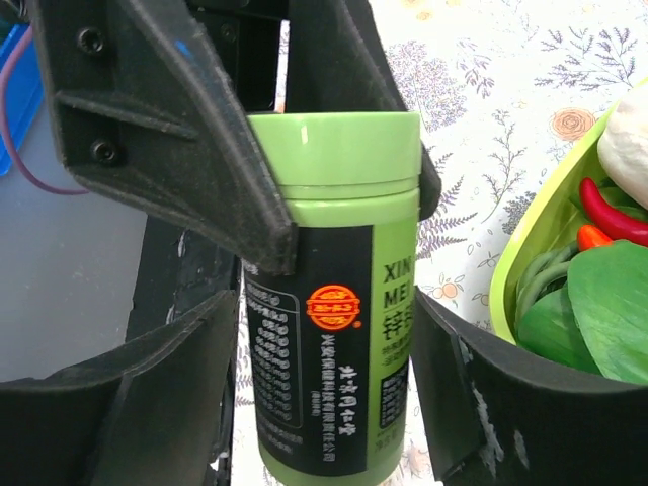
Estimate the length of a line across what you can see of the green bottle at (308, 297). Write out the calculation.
Actual span ~ 4.4 cm
Edge pixels: (246, 295), (412, 301)
Span in the image = sqrt((412 - 246)**2 + (301 - 295)**2) = 166 px
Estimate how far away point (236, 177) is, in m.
0.084
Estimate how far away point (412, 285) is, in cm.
10.9
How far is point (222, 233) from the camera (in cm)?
9.4
